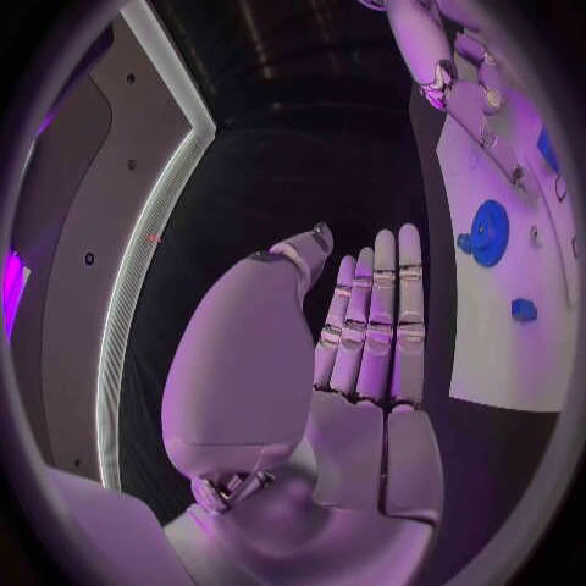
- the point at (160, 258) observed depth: 81.2 centimetres
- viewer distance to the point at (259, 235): 69.5 centimetres
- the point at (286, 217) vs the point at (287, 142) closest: The point at (286, 217)
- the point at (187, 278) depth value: 71.7 centimetres
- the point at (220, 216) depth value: 79.0 centimetres
